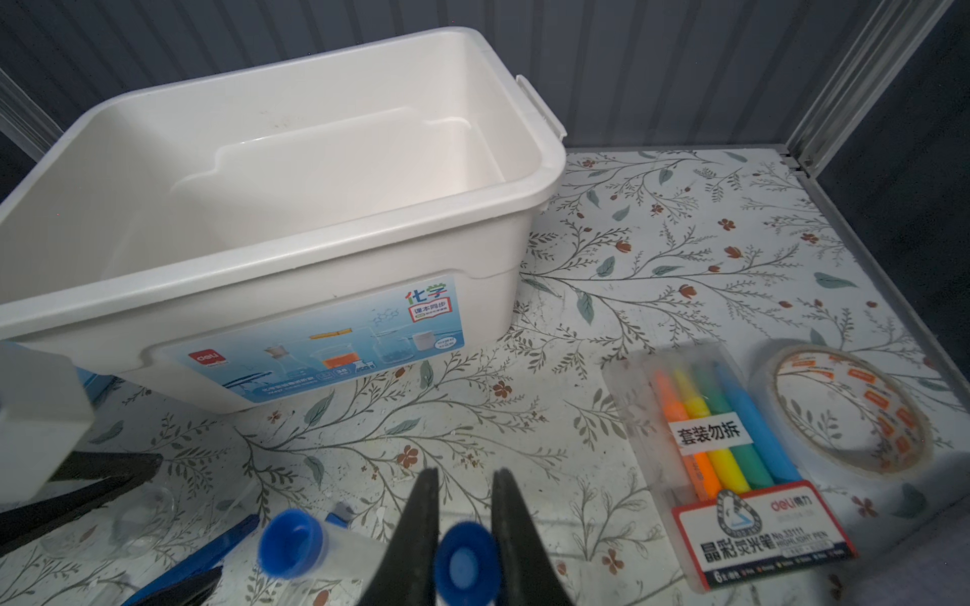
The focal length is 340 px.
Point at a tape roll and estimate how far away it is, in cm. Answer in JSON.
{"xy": [846, 421], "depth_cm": 25.0}
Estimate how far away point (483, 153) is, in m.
0.299
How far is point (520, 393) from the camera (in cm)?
28.5
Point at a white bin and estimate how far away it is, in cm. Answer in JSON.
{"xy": [254, 221], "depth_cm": 37.3}
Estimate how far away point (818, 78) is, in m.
0.413
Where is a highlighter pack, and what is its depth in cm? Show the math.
Pixel: (749, 520)
Endpoints: (652, 496), (778, 438)
Size in pixels = sqrt((778 - 652)^2 + (496 - 438)^2) = 139 px
Actual size ≈ 9.3 cm
Depth = focal length * actual size / size in pixels = 340 * 9.3 / 139 = 22.7 cm
